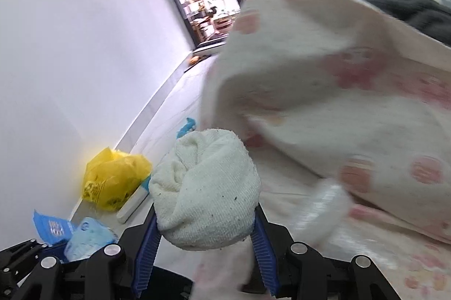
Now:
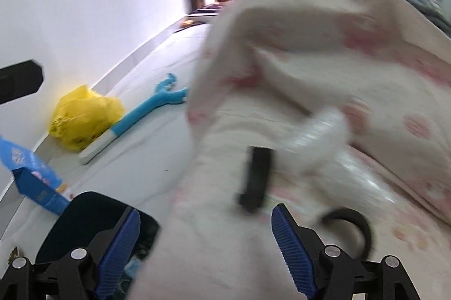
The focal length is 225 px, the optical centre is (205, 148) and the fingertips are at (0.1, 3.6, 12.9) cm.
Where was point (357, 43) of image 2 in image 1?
[353, 81]
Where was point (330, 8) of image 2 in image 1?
[312, 53]
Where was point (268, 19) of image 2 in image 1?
[251, 84]
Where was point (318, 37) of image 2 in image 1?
[308, 88]
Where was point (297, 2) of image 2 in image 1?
[275, 57]
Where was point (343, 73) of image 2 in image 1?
[341, 126]
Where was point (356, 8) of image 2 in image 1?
[340, 43]
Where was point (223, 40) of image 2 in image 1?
[213, 113]
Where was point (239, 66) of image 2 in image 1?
[236, 132]
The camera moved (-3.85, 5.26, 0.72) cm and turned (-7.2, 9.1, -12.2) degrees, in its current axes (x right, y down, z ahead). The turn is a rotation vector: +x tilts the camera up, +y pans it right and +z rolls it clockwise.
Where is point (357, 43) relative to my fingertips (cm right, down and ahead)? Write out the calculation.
Same point in image 1: (353, 81)
Lens distortion: too large to triangulate
Depth by eye ≈ 17.9 cm
Right of the camera ≈ 16.2 cm
Down from the camera ≈ -11.1 cm
Offset = (right, down, depth) − fingertips = (16.2, -11.1, 17.9) − (0.1, 3.6, 12.9) = (16.1, -14.7, 5.0) cm
Would closing now pinch that exact spot? no
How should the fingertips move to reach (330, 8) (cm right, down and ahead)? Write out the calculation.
Same point in image 1: (312, 53)
Lens distortion: too large to triangulate
Depth by eye ≈ 16.4 cm
Right of the camera ≈ 12.4 cm
Down from the camera ≈ -13.9 cm
Offset = (right, down, depth) − fingertips = (12.4, -13.9, 16.4) − (0.1, 3.6, 12.9) = (12.3, -17.5, 3.5) cm
Would closing now pinch that exact spot? no
